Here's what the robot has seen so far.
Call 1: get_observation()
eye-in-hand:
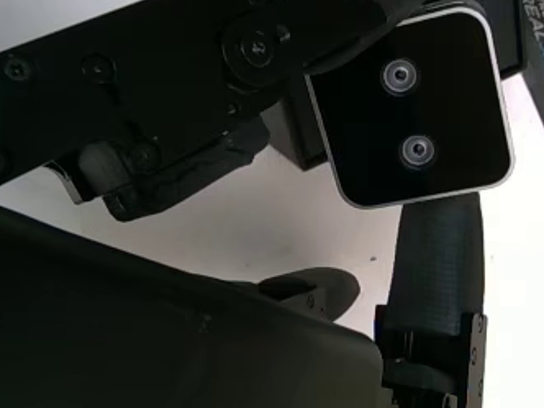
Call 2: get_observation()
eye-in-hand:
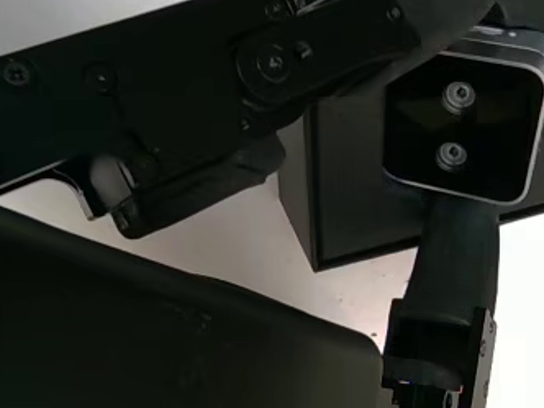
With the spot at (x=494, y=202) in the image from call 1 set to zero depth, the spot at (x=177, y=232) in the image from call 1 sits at -55 mm.
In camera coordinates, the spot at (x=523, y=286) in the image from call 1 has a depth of 308 mm.
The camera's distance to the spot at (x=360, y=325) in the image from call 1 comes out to 275 mm.
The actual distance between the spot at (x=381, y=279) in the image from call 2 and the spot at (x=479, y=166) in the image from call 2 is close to 88 mm.
